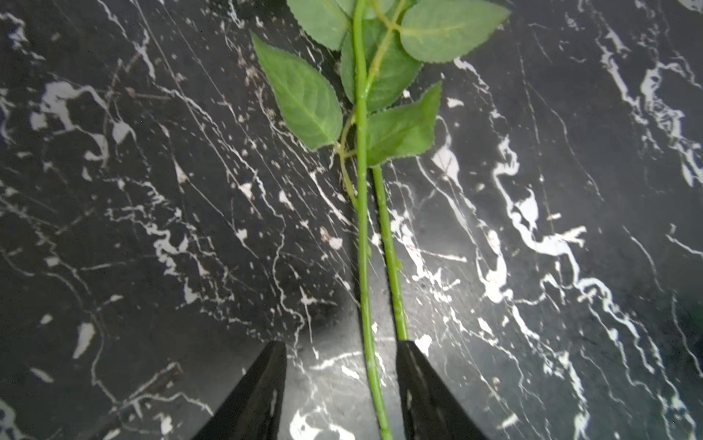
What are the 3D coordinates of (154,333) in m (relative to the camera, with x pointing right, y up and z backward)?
(-0.090, -0.053, -0.117)

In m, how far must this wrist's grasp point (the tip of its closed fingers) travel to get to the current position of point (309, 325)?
0.04

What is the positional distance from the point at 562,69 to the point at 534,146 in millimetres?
55

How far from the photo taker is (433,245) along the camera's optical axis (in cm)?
14.2

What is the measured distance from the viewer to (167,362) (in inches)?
4.61

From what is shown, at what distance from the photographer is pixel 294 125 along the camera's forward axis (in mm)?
113

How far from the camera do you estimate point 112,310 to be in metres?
0.11

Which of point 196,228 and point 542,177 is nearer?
point 196,228

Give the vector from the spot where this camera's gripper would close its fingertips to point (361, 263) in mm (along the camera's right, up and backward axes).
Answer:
(9, 26, -36)

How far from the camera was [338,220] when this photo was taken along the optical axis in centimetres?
13.4

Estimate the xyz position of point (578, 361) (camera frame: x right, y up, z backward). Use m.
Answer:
(0.149, -0.087, -0.155)

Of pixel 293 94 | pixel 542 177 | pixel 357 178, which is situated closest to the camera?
pixel 293 94

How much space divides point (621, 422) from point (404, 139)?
223 mm

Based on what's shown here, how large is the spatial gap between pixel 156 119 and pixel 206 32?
0.05m

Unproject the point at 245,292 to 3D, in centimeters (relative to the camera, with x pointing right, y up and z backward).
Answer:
(-5.0, -3.7, -12.4)

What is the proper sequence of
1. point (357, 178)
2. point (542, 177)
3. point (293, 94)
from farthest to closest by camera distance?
point (542, 177) → point (357, 178) → point (293, 94)

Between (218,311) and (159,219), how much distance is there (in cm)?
5.1

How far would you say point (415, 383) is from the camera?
0.08m

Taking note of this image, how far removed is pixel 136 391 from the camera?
0.375 feet

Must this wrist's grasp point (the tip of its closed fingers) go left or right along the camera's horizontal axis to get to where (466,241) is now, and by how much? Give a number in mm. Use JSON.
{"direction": "right", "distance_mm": 72}

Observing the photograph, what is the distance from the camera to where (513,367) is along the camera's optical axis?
148 mm

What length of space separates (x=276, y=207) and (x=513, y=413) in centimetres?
17.9

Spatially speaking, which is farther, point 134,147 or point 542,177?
point 542,177

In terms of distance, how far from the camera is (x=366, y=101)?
0.12 meters

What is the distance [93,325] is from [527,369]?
0.23 metres

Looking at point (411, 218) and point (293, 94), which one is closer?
point (293, 94)

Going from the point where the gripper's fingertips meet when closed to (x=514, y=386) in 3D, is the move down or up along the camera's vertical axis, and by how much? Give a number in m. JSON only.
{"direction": "down", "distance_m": 0.046}
